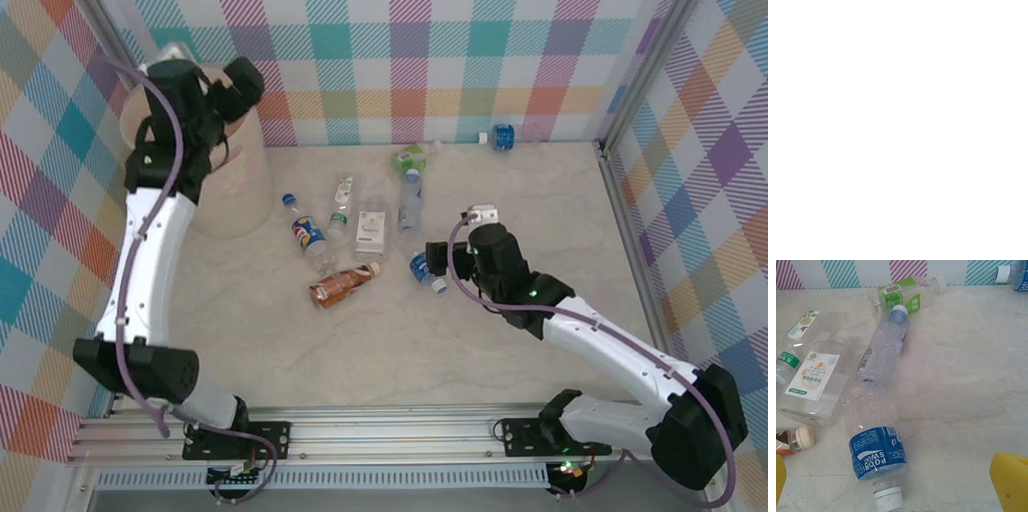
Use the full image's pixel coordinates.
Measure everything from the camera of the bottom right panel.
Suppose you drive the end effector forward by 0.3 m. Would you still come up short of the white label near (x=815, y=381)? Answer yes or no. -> No
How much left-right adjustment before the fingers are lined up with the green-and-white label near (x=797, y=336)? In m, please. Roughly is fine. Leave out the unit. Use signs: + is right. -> -0.16
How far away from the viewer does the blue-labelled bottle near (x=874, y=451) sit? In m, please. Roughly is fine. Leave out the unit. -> 0.23
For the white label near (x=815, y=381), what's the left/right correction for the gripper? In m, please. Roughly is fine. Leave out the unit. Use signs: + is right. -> -0.11
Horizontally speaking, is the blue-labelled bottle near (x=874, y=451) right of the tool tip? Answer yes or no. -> No
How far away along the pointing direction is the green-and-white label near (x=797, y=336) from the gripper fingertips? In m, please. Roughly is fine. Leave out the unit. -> 0.31
